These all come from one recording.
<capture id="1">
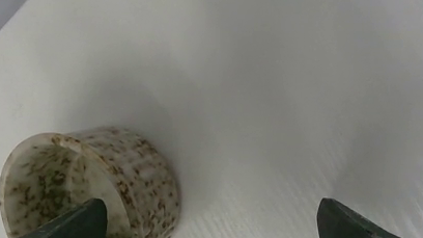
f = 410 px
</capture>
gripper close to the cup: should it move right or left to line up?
left

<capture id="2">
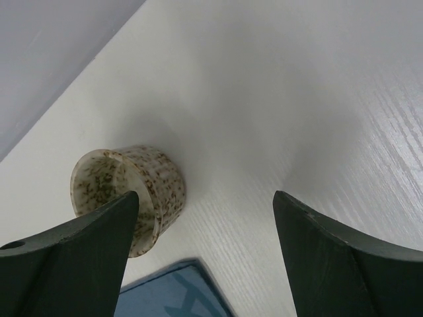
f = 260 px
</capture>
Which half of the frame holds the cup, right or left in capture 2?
left

